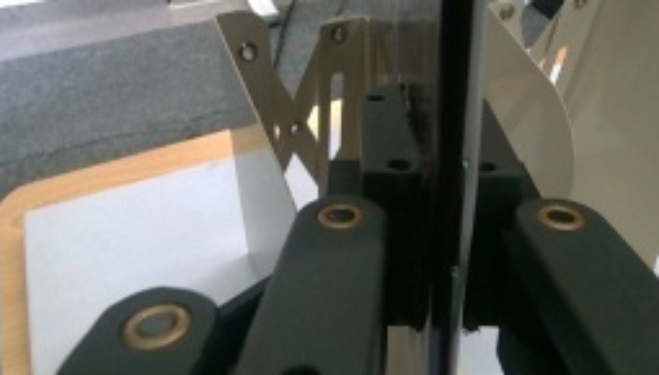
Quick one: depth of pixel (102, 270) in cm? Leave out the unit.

35.9

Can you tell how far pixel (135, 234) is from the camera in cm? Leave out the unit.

37.6

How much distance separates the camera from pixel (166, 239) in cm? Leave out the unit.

37.2

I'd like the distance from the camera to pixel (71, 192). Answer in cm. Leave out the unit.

41.2

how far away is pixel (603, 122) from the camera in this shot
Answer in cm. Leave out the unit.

32.1

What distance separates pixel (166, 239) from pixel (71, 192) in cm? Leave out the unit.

9.2

